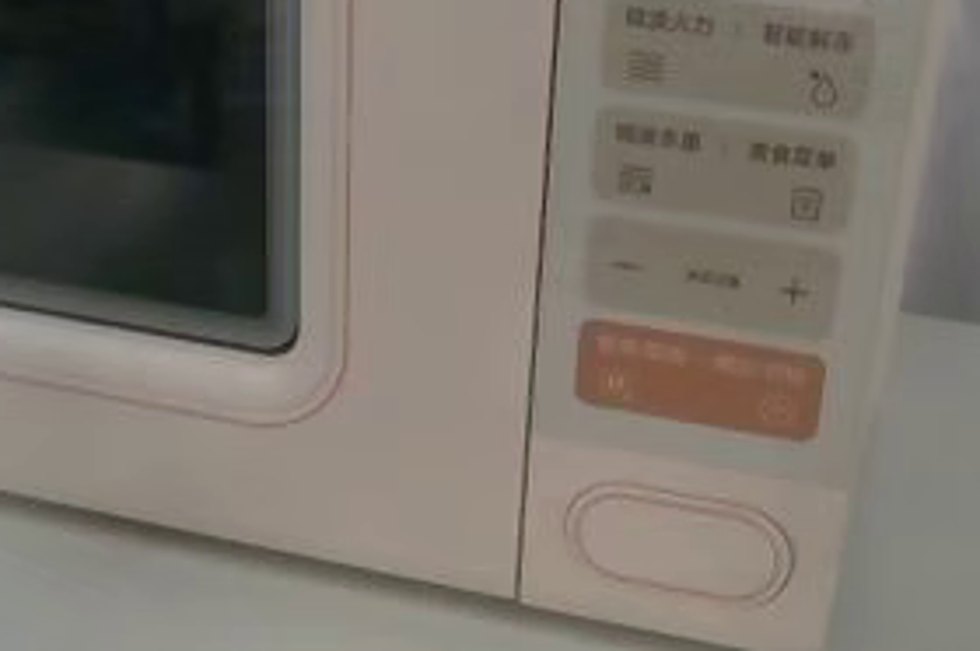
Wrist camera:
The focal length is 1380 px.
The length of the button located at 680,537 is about 0.06 metres.
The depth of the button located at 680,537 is 0.35 metres.
